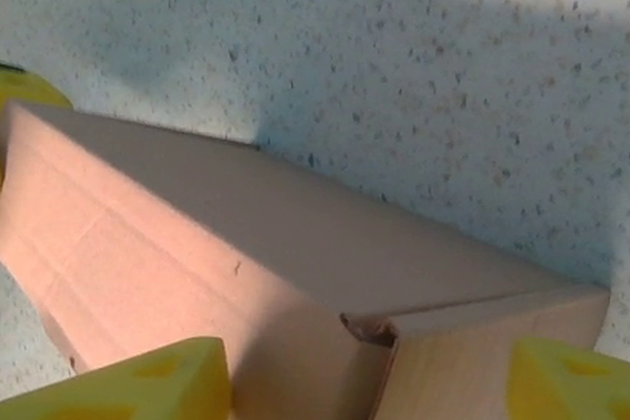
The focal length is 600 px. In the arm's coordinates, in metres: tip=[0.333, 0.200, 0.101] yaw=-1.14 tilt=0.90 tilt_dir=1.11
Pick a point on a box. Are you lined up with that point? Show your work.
Box: at (367, 322)
Where the gripper would land if it went straight down: (366, 367)
Gap right in the picture: about 0.005 m
Gap up in the picture: about 0.008 m
Picture right, in the arm's axes = (cos(yaw), sin(yaw)) = (cos(-1.14), sin(-1.14)) = (0.418, -0.909)
Picture up, in the arm's axes = (-sin(yaw), cos(yaw)) = (0.909, 0.418)
Move = gap right * picture right + gap up * picture up = 0.005 * (0.418, -0.909) + 0.008 * (0.909, 0.418) = (0.009, -0.001) m
Target = tip + move = (0.333, 0.200) + (0.009, -0.001) = (0.342, 0.199) m
Distance to move = sqrt(0.009^2 + (-0.001)^2) = 0.009 m
Lined up (within 0.02 m)? 0.009 < 0.02, so yes
